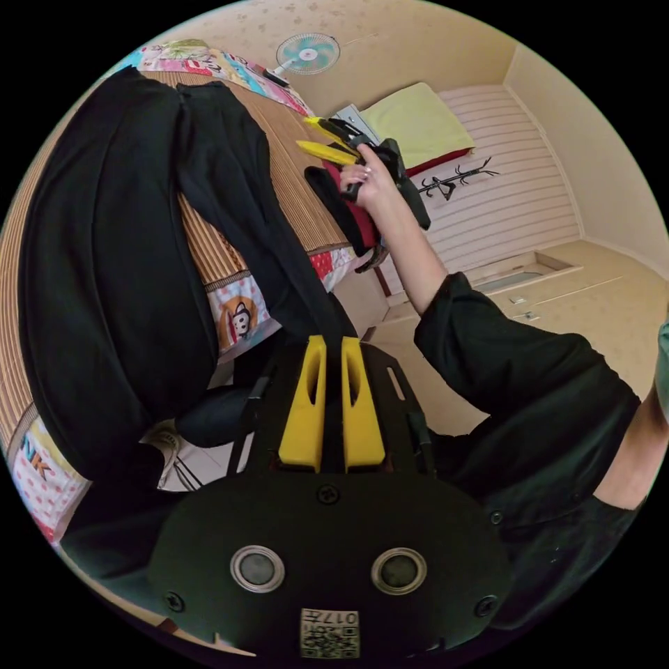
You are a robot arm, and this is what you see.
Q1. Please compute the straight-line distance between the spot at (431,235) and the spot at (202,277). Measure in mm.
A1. approximately 2850 millimeters

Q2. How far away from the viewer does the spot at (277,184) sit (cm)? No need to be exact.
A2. approximately 42 centimeters

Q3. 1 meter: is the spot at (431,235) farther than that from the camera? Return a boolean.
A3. true

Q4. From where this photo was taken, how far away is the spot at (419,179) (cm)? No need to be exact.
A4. approximately 189 centimeters

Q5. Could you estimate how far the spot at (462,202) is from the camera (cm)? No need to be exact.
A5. approximately 183 centimeters

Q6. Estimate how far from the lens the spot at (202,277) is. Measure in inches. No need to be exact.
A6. approximately 9 inches

